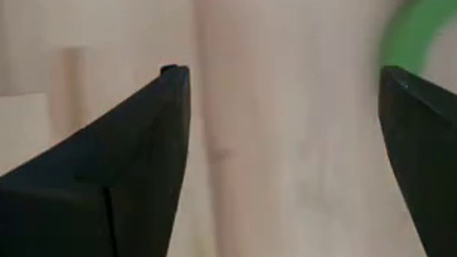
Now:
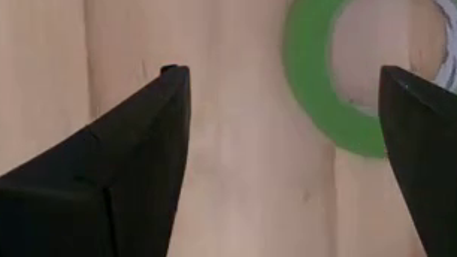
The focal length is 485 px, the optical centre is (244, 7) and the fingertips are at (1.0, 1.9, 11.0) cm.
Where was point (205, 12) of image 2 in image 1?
[306, 50]
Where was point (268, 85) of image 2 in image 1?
[366, 115]
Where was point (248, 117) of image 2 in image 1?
[349, 145]
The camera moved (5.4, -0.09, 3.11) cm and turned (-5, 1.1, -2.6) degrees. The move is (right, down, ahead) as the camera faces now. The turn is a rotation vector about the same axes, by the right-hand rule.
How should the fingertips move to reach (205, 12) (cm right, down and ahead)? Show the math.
In image 1: (306, 50)
Lens distortion: small
With the camera's turn undone = (306, 50) rotated by (5, -1.1, 2.6) degrees = (295, 10)
Disparity in x = 295 - 205 = 90 px
Pixels from centre = 295 - 244 = 51 px
Depth = (focal length * move right - pixels from centre * move ahead) / disparity = (485 * 5.4 - 51 * 3.11) / 90 = (2619 - 158.61) / 90 = 2460.39 / 90 = 27.3 cm
Right of the camera = (x - centre x) * depth / focal length = (205 - 244) * 27.3 / 485 = -2.2 cm
Down from the camera = (y - centre y) * depth / focal length = (12 - 7) * 27.3 / 485 = 0.3 cm
Offset = (right, down, depth) - fingertips = (-2.2, 0.3, 27.3) - (1.0, 1.9, 11.0) = (-3.2, -1.6, 16.3) cm
Between the fingers? no
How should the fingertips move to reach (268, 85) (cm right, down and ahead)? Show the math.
In image 1: (366, 115)
Lens distortion: small
With the camera's turn undone = (366, 115) rotated by (5, -1.1, 2.6) degrees = (350, 76)
Disparity in x = 350 - 268 = 82 px
Pixels from centre = 350 - 244 = 106 px
Depth = (focal length * move right - pixels from centre * move ahead) / disparity = (485 * 5.4 - 106 * 3.11) / 82 = (2619 - 329.66) / 82 = 2289.34 / 82 = 27.9 cm
Right of the camera = (x - centre x) * depth / focal length = (268 - 244) * 27.9 / 485 = 1.4 cm
Down from the camera = (y - centre y) * depth / focal length = (85 - 7) * 27.9 / 485 = 4.5 cm
Offset = (right, down, depth) - fingertips = (1.4, 4.5, 27.9) - (1.0, 1.9, 11.0) = (0.4, 2.6, 16.9) cm
Between the fingers? no
